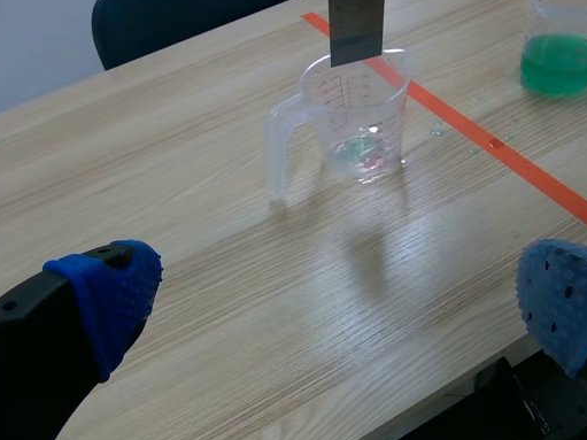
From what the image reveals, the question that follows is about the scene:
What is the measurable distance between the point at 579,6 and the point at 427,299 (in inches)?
13.96

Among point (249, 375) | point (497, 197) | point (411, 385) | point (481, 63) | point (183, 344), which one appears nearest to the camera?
point (411, 385)

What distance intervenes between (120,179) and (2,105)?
0.492m

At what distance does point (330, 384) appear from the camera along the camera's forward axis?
0.293 metres

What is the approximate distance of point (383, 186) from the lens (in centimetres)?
40.7

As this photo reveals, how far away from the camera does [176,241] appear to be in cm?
40.3

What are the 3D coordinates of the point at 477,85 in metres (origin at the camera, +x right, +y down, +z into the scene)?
(0.197, -0.144, 0.484)

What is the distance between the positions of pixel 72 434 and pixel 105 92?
44.9 centimetres

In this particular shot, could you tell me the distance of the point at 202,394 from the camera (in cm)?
30.3

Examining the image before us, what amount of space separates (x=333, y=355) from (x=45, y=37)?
89.2 cm

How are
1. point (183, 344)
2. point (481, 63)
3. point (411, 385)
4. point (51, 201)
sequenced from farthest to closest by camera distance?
point (481, 63) > point (51, 201) > point (183, 344) > point (411, 385)

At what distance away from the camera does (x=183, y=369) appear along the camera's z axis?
1.044 feet

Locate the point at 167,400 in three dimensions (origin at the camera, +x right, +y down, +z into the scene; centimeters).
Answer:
(-8.7, 12.4, 30.5)

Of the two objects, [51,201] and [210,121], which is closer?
[51,201]

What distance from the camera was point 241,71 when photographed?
584 millimetres

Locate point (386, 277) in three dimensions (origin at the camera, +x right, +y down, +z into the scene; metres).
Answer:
(0.071, 0.044, 0.342)

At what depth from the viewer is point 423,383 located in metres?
0.284

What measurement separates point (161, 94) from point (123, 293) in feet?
1.730

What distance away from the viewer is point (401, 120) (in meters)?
0.382

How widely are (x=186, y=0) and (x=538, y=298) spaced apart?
2.336 ft

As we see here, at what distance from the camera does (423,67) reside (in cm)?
52.5

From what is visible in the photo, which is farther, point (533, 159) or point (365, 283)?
point (533, 159)

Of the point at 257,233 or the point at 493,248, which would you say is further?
the point at 257,233
